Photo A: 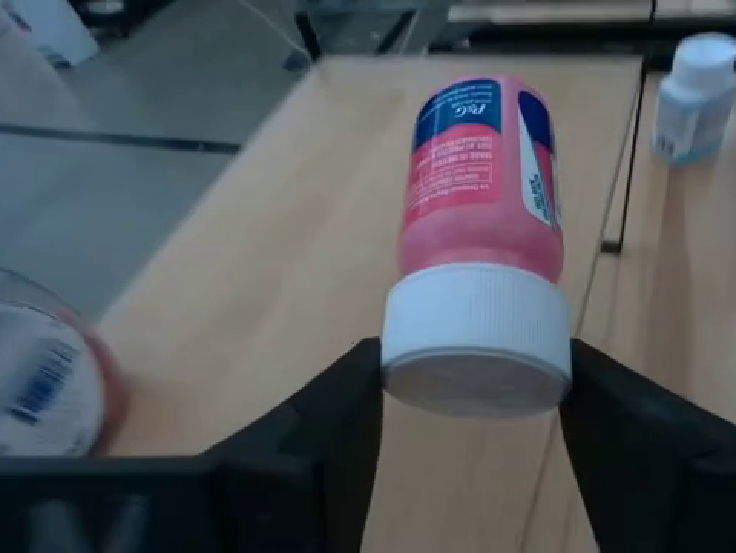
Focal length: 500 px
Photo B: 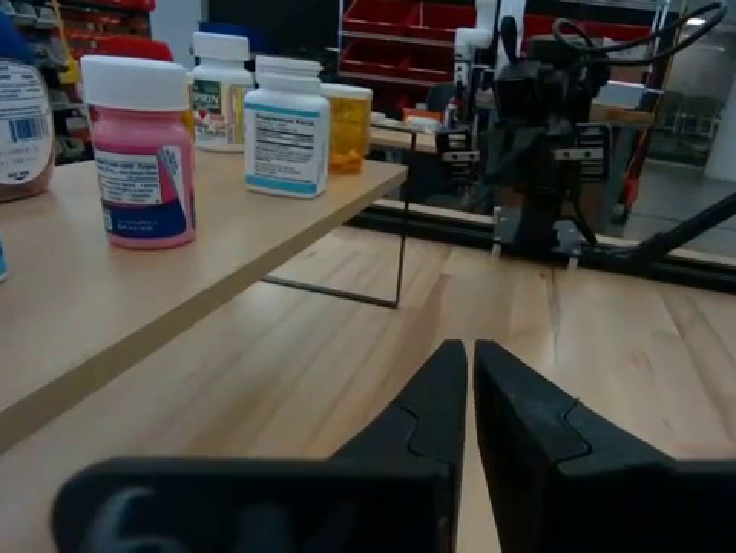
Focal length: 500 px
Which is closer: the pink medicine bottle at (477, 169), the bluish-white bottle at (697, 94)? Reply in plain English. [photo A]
The pink medicine bottle sits closer.

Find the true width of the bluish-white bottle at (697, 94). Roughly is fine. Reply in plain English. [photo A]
About 5cm.

